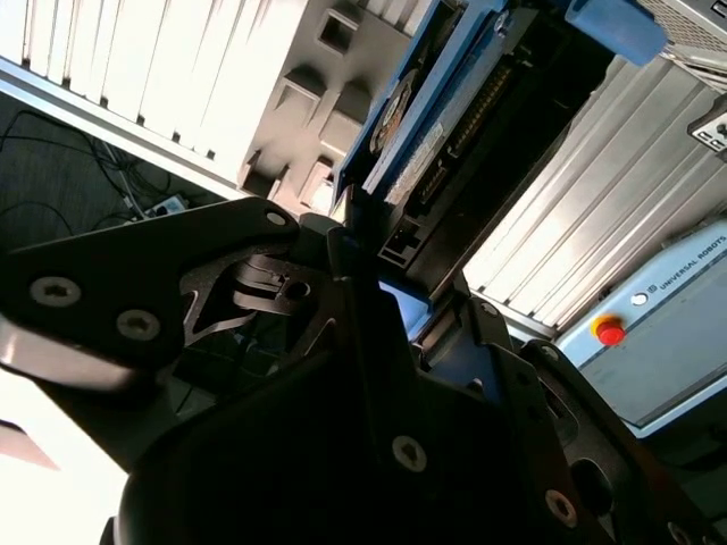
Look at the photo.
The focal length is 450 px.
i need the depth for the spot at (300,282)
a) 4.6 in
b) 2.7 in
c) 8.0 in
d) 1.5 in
a
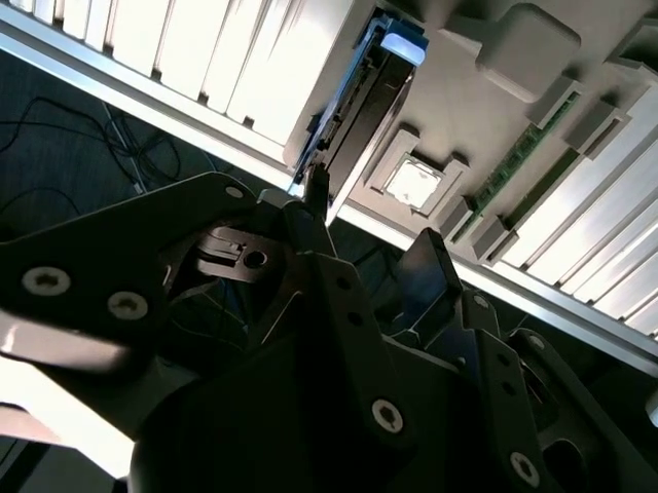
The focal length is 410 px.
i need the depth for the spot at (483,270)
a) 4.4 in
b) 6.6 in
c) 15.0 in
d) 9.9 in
c
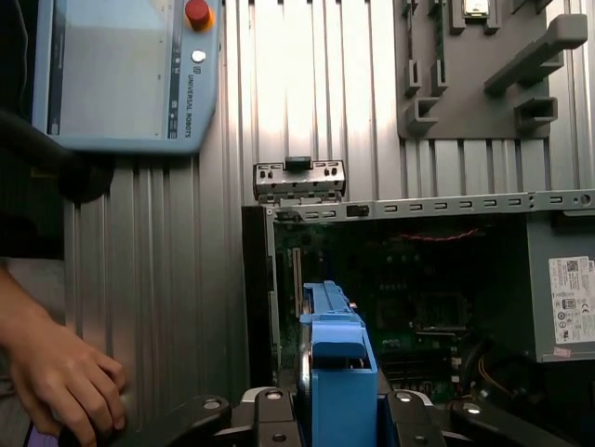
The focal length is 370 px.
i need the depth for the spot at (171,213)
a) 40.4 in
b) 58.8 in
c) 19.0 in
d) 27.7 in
c
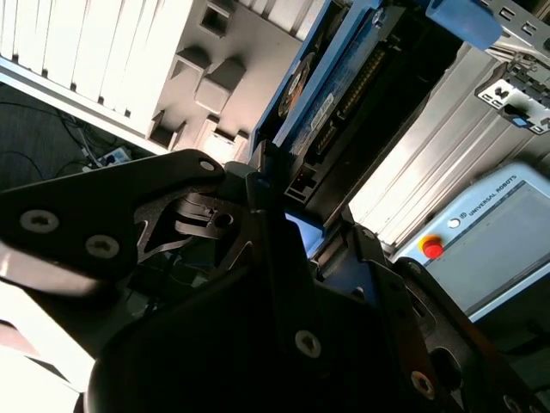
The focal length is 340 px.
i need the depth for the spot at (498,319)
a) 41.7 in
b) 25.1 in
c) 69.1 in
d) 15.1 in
c
